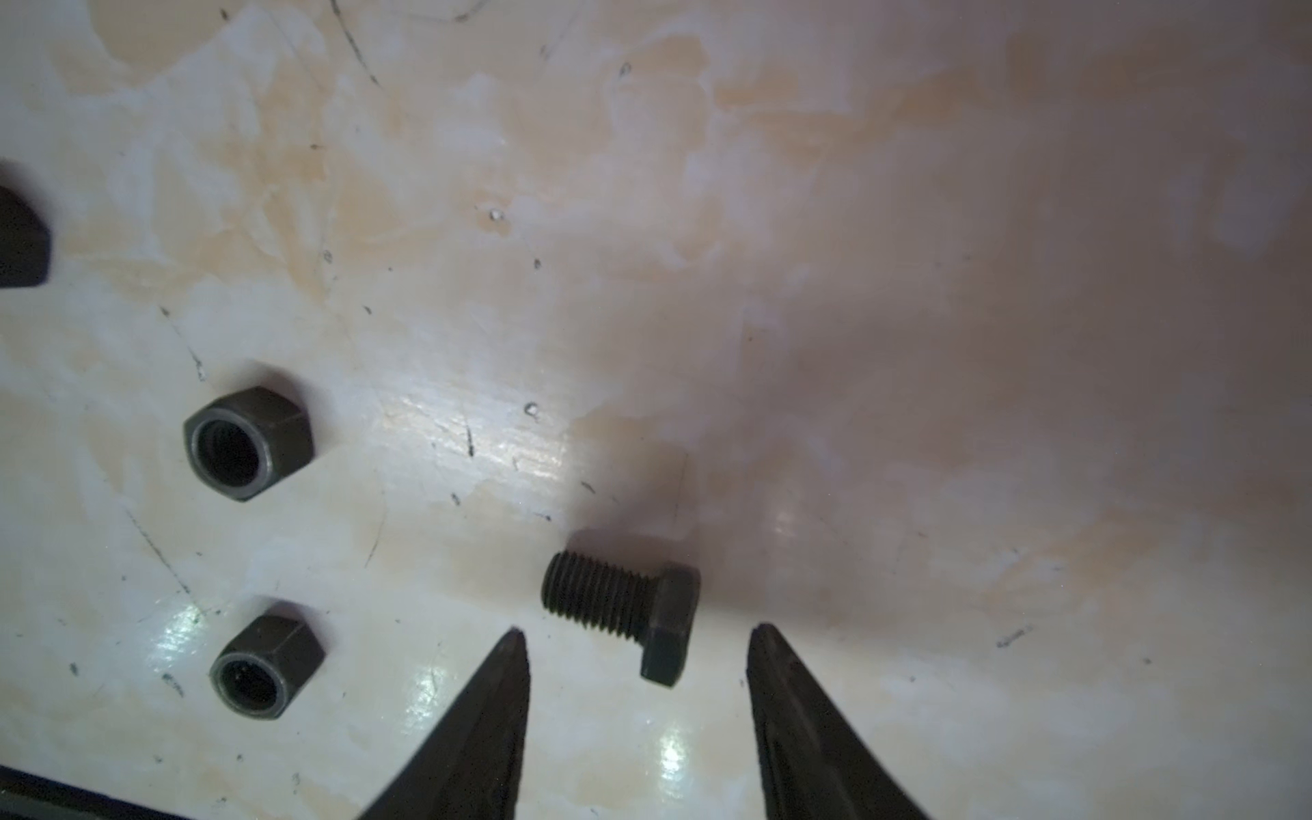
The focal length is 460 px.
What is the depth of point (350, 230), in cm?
9.9
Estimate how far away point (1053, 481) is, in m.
0.10
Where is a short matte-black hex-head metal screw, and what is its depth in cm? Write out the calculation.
Pixel: (611, 600)
Edges: (542, 598), (691, 629)
Size in the image = √((691 − 542)² + (629 − 598)²) = 152 px
Actual size ≈ 3.3 cm
Distance from the camera = focal length × actual size ÷ size in the image = 460 × 3.3 ÷ 152 = 10.0 cm
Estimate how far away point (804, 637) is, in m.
0.12
